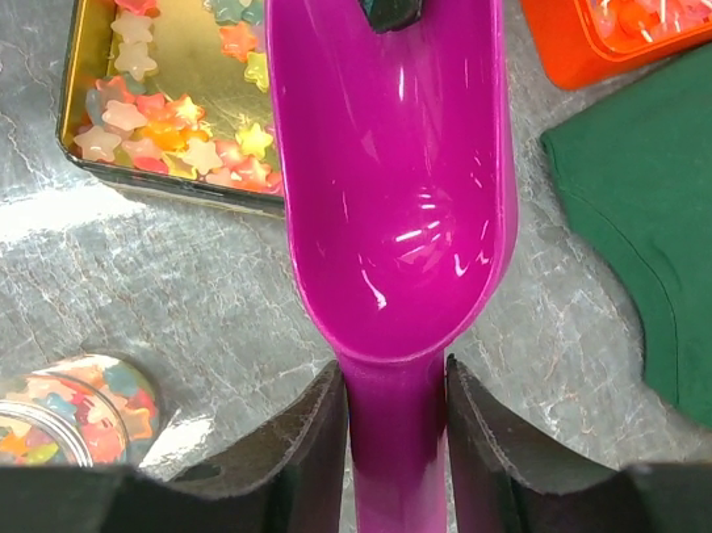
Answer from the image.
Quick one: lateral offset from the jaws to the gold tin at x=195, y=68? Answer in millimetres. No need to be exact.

left by 122

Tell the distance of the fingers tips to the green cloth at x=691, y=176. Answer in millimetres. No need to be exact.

339

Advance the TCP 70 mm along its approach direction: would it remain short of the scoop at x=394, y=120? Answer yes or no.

no

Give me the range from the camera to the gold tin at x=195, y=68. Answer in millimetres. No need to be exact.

303

